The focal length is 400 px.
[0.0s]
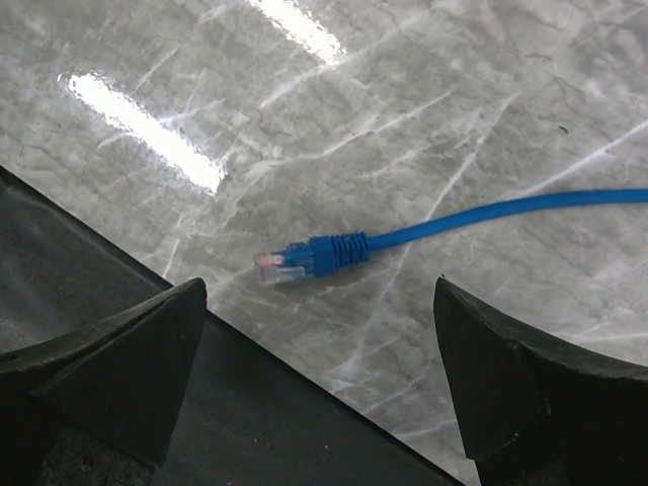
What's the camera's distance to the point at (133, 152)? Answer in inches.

6.1 inches

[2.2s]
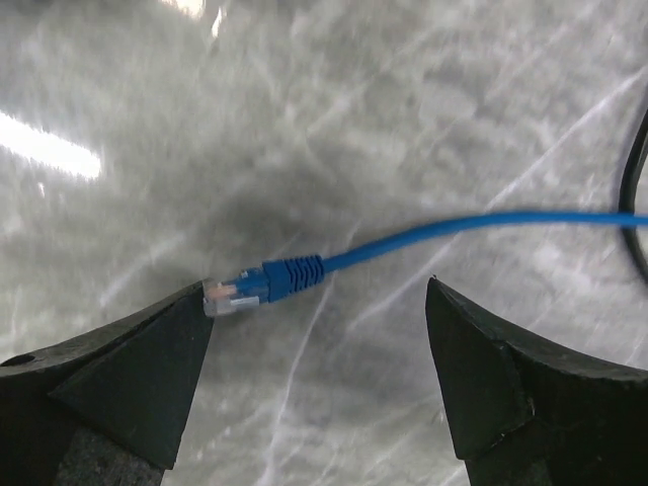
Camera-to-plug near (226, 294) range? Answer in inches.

5.5 inches

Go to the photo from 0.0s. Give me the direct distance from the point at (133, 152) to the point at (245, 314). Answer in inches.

3.1 inches

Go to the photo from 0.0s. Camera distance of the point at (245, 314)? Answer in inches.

6.8 inches

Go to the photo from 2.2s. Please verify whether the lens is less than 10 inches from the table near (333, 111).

yes

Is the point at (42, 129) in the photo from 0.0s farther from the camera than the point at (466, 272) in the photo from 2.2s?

no

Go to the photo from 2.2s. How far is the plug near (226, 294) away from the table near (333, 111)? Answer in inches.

3.0 inches

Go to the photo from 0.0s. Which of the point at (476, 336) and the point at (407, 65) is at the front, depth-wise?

the point at (476, 336)

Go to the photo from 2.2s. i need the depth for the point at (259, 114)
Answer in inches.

5.4 inches

